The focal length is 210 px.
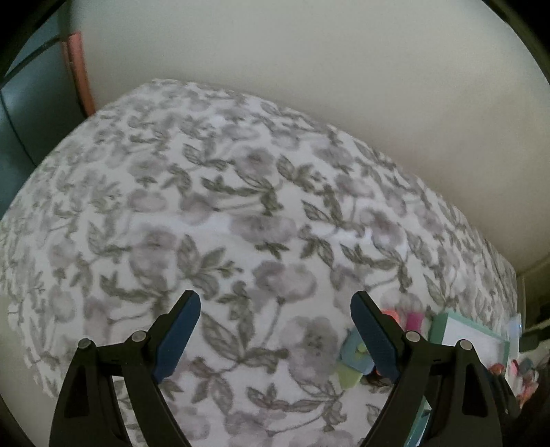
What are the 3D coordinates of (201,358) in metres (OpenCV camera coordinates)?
(-0.072, 0.120, 0.174)

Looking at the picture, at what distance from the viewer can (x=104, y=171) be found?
26.1 cm

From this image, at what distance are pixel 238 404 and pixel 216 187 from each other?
0.260 meters

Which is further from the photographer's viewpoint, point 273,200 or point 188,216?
point 273,200

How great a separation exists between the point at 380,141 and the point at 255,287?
1.279 feet

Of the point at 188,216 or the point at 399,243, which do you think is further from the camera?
the point at 399,243

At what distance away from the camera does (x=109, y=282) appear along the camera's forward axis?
18.9 cm

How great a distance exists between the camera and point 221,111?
1.192 feet

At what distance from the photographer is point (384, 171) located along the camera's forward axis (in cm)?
34.1

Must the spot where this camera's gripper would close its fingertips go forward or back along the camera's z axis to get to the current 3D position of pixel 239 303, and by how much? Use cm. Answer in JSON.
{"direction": "forward", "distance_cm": 7.7}

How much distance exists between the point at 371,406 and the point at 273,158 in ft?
1.199

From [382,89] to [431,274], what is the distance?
0.348 meters

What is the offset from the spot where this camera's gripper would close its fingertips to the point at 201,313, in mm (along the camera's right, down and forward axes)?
(-73, 43, 66)

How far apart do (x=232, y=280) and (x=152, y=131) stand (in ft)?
1.071

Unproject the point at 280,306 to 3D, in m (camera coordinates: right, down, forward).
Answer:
(0.006, 0.073, 0.211)

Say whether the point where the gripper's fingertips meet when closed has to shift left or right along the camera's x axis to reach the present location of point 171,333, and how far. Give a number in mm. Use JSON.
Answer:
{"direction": "left", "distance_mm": 42}

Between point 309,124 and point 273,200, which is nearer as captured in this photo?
point 273,200

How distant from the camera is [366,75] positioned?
0.292 m

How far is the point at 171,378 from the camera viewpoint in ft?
0.517

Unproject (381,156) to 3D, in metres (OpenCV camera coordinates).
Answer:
(0.212, -0.157, 0.360)

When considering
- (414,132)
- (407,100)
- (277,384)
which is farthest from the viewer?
(414,132)

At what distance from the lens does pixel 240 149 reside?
0.313 meters

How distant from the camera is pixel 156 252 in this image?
0.710 feet

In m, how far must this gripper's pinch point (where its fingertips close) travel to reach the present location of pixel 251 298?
0.089

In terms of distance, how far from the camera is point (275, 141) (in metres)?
0.332

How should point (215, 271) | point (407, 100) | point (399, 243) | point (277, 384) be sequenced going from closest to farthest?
point (277, 384), point (215, 271), point (399, 243), point (407, 100)

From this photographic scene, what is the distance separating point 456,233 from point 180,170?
1.669 feet
